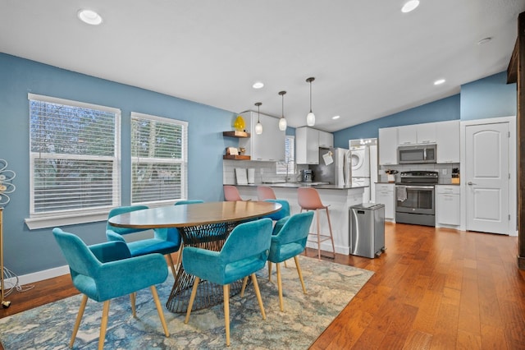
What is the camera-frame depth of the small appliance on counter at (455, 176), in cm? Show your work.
Edge pixels: (455, 167), (456, 184)
Real size parallel to the image plane ≈ 35.0 cm
Size in pixels = √((456 - 455)² + (184 - 167)²) = 17 px
Focal length ≈ 270 px
Distance from the camera = focal length × real size / size in pixels = 270 × 35.0 / 17 = 555.9 cm
